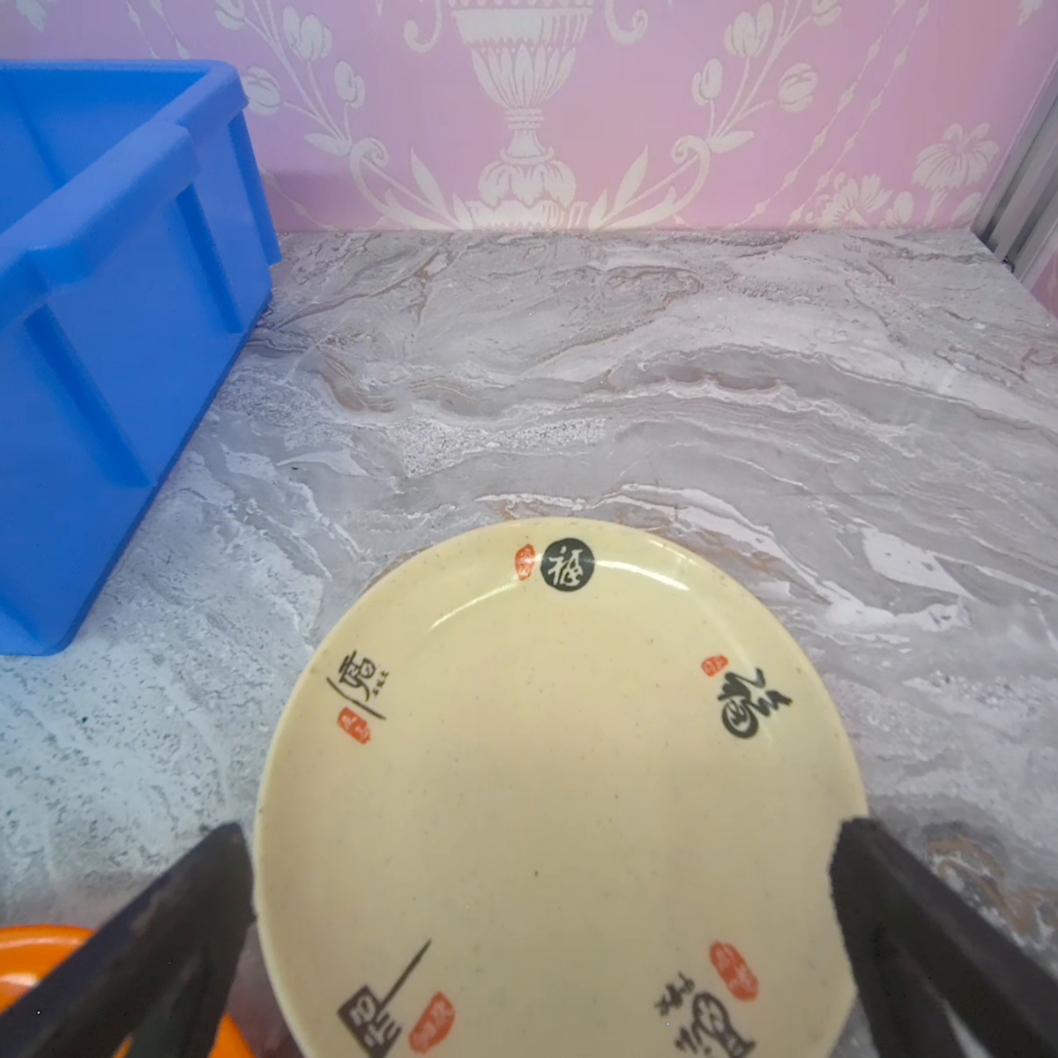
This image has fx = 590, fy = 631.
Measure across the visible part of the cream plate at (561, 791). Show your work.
True size: about 15.1 cm
Edges: (262, 788), (861, 788)
Size in the image = 861 - 262 = 599 px
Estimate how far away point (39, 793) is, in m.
0.166
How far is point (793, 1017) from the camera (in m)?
0.128
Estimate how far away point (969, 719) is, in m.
0.178
